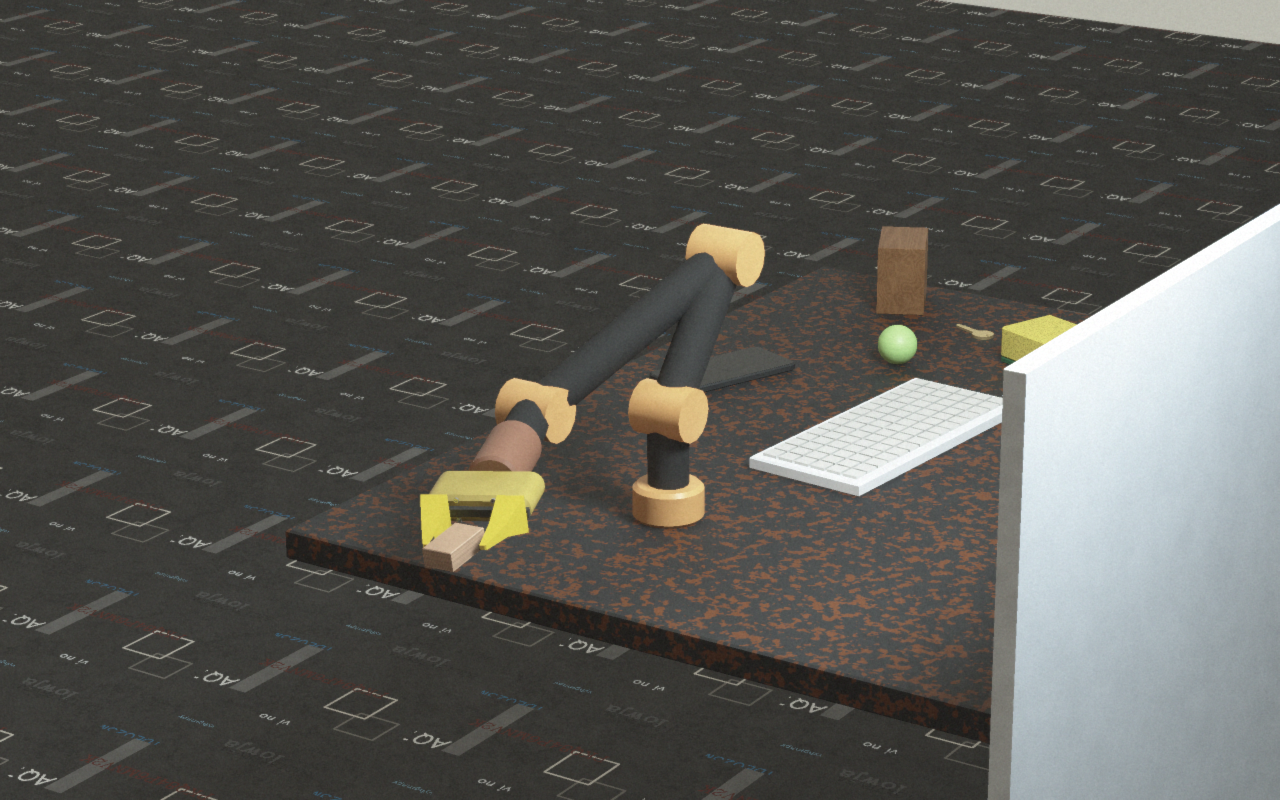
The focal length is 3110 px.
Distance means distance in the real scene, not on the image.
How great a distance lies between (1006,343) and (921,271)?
19.1 centimetres

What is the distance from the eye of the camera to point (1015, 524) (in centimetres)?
247.4

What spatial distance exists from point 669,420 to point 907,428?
35.3 centimetres

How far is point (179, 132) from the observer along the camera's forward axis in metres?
7.00

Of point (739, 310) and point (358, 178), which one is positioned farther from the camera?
point (358, 178)

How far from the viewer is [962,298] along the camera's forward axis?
11.833ft

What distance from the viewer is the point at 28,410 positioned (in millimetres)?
5247

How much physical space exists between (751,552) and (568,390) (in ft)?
0.74

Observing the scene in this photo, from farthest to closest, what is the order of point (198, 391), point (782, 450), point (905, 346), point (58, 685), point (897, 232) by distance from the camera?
1. point (198, 391)
2. point (58, 685)
3. point (897, 232)
4. point (905, 346)
5. point (782, 450)

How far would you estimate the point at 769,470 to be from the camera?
3066mm

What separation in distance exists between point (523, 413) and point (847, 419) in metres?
0.45

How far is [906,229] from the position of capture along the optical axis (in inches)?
141.56

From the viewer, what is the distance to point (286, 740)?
403.8cm

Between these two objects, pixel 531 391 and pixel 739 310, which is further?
pixel 739 310

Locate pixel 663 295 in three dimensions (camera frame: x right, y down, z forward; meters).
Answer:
(0.022, -0.098, 2.926)

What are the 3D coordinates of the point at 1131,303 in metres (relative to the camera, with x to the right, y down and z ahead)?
(0.410, -0.081, 2.598)

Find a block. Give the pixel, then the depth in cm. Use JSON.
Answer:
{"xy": [902, 270], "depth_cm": 353.2}

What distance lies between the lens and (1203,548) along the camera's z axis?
9.251 feet
